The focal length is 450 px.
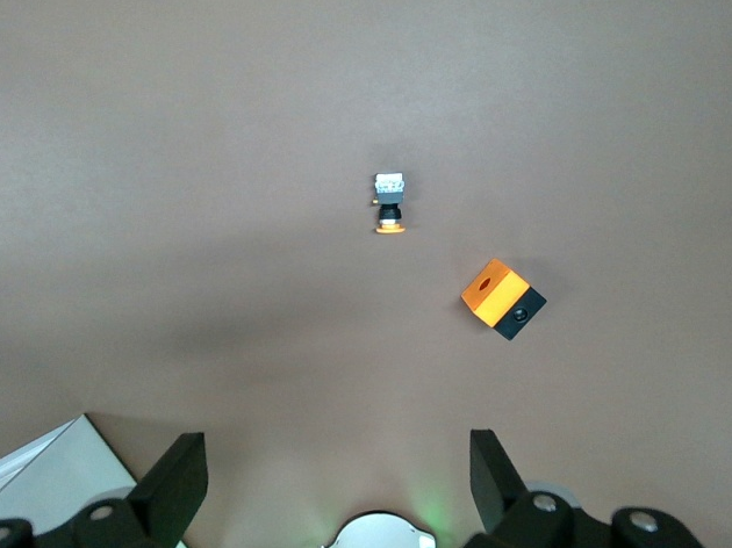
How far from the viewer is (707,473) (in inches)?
28.61

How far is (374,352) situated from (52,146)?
19.91 inches

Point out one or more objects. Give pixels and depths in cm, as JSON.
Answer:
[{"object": "button", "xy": [388, 206], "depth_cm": 58.5}]

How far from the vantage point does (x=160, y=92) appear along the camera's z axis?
55.9cm

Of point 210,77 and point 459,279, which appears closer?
point 210,77

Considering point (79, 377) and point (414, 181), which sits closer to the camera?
point (414, 181)

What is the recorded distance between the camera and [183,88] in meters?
0.56

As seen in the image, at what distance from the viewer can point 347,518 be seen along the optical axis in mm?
735

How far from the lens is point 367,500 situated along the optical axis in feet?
2.38

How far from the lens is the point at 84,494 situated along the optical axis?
59.7 centimetres

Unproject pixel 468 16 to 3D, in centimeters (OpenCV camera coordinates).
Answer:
(12.5, -31.3, 54.3)

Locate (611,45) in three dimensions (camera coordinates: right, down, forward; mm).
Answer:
(306, -285, 555)

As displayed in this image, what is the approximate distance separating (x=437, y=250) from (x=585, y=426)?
0.38m

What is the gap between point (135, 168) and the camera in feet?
1.91

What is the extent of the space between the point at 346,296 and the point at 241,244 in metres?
0.16

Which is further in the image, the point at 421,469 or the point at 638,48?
the point at 421,469

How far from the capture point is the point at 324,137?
22.77 inches

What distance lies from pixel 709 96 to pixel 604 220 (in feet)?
0.64
